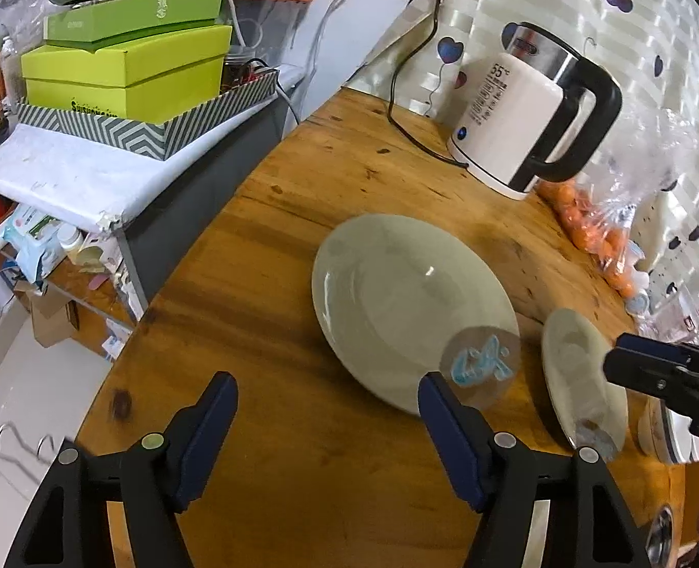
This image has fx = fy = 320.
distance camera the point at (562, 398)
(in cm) 19.1 cm
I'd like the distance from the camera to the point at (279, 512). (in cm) 11.3 cm
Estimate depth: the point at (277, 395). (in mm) 147 mm
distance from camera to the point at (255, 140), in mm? 420 mm
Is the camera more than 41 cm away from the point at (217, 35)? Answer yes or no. no
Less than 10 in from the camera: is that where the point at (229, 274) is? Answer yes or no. yes
